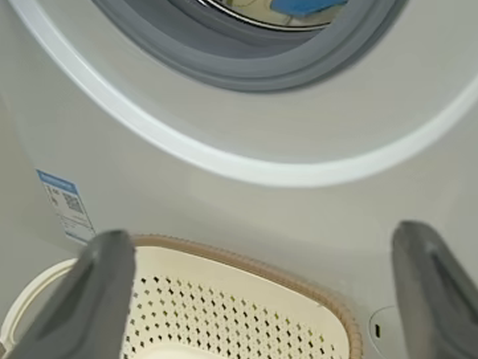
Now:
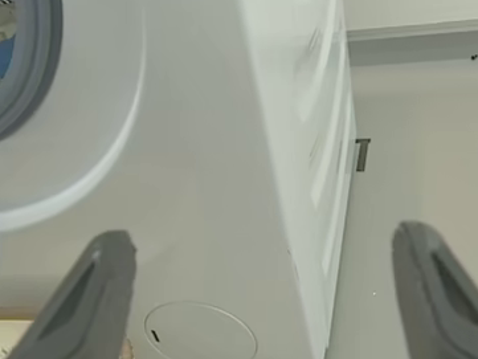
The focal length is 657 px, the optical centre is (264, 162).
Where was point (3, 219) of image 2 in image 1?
[265, 166]
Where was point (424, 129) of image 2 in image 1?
out of view
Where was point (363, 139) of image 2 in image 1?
out of view
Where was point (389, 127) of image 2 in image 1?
out of view
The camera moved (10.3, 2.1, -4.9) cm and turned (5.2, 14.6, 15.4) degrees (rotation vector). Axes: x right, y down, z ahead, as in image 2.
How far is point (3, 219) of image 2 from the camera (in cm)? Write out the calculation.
Same point in image 1: (265, 166)
Lens distortion: small
Corrected for the turn = (265, 166) rotated by (-5.2, -14.6, -15.4) degrees = (105, 249)
Disparity in x = 105 - 3 = 102 px
Pixels from centre = 105 - 264 = -159 px
Depth = (focal length * move right - pixels from centre * move ahead) / disparity = (657 * 10.3 - (-159) * (-4.9)) / 102 = (6767.1 - 779.1) / 102 = 5988 / 102 = 58.7 cm
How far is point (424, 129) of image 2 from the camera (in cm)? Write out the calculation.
Same point in image 1: out of view, so can't triangulate
Depth: about 99.4 cm
